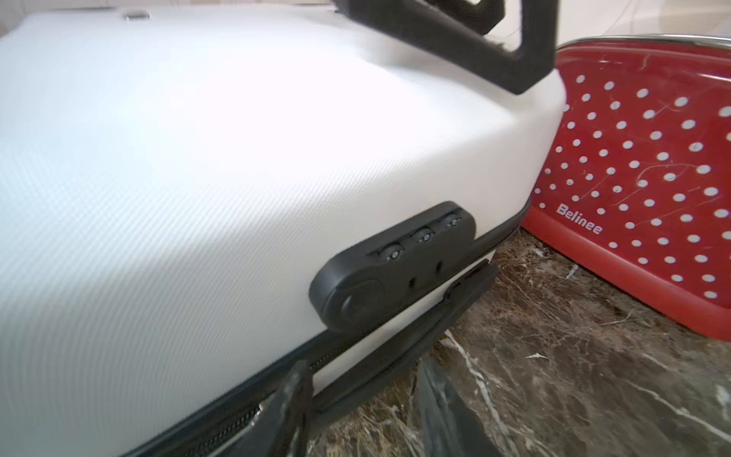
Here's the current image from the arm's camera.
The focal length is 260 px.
- How far away from the viewer does the spot at 608,233 sit?
A: 14cm
B: 25cm
- B
- Which is the closer of the two, the spot at 147,309 or the spot at 379,420?
A: the spot at 379,420
B: the spot at 147,309
- B
- Camera distance of the spot at 204,273?
A: 2cm
B: 3cm
C: 1cm
D: 7cm
- D
